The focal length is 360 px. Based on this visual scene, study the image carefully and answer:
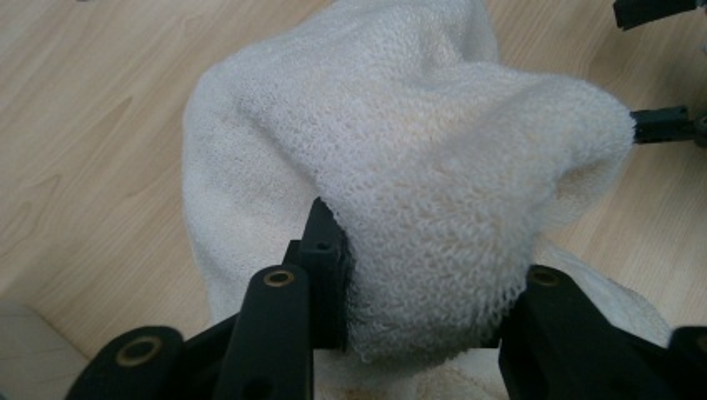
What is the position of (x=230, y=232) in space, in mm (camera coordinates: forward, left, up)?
(139, 47, -12)

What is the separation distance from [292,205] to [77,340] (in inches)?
8.03

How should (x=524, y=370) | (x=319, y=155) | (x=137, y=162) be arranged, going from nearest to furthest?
1. (x=524, y=370)
2. (x=319, y=155)
3. (x=137, y=162)

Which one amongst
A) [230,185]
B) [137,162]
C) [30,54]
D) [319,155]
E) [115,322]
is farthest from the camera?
[30,54]

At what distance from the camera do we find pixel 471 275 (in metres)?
0.068

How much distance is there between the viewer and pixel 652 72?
0.267 m

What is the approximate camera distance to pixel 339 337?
8.0cm

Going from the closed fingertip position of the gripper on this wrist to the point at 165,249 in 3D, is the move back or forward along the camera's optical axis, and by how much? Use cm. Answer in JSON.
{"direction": "forward", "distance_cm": 12.3}

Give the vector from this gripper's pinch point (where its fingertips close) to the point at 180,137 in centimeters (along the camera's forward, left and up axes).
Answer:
(14.1, 13.2, 5.2)

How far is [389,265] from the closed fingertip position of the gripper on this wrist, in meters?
0.039

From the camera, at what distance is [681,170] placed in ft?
0.818

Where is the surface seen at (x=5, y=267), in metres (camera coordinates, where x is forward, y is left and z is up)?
(0.234, 0.226, -0.044)

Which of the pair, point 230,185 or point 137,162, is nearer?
point 230,185

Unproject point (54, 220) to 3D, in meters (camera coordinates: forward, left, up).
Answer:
(0.241, 0.201, -0.014)

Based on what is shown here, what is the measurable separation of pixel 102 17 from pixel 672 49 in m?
0.437

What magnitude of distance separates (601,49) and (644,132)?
101 millimetres

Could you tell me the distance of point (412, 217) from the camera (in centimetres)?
7.2

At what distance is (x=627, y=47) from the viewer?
27.2 cm

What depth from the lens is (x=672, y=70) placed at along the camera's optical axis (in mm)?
267

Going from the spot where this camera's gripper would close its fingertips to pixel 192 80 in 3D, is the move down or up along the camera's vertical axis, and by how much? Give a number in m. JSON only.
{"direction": "up", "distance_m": 0.095}

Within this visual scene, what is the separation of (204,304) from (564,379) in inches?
8.68

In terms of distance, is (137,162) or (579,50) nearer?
(137,162)

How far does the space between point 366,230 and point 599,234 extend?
228mm

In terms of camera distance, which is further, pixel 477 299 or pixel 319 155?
pixel 319 155

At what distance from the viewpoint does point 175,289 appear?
0.757 ft

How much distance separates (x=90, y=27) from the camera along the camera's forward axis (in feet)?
0.906

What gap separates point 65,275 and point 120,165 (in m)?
0.079
